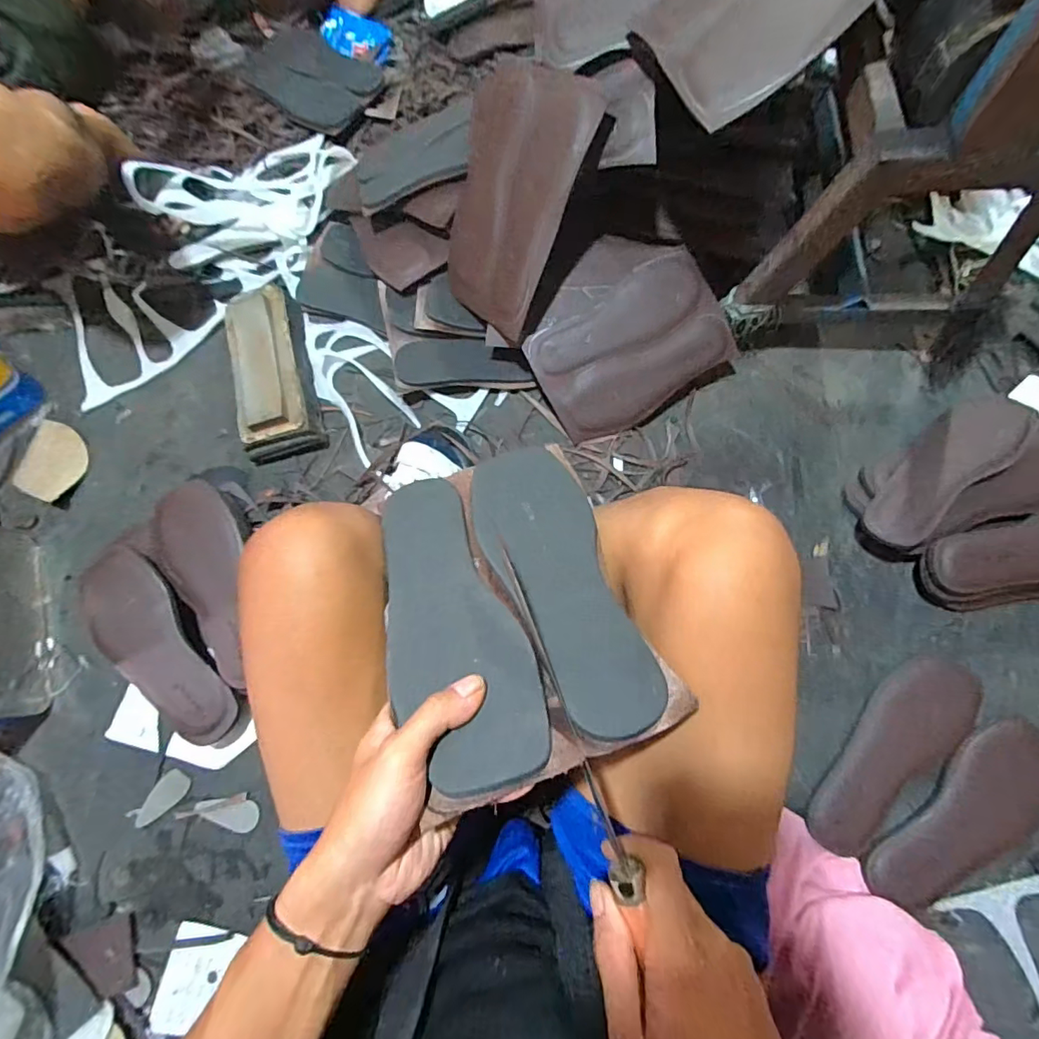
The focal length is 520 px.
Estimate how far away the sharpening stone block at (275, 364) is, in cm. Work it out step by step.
Edges: (251, 291), (287, 457)
Physical size: about 23.3 cm
Size in pixels = sqrt((287 - 251)^2 + (457 - 291)^2) = 170 px
Depth = focal length * physical size / size in pixels = 520 * 23.3 / 170 = 71.3 cm
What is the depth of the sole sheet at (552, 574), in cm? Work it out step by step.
Edges: (423, 479), (552, 778)
Physical size: about 22.4 cm
Size in pixels = sqrt((552 - 423)^2 + (778 - 479)^2) = 326 px
Depth = focal length * physical size / size in pixels = 520 * 22.4 / 326 = 35.7 cm
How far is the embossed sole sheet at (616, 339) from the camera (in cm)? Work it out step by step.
Edges: (538, 386), (706, 282)
Physical size: about 25.1 cm
Size in pixels = sqrt((706 - 538)^2 + (386 - 282)^2) = 198 px
Depth = focal length * physical size / size in pixels = 520 * 25.1 / 198 = 65.9 cm
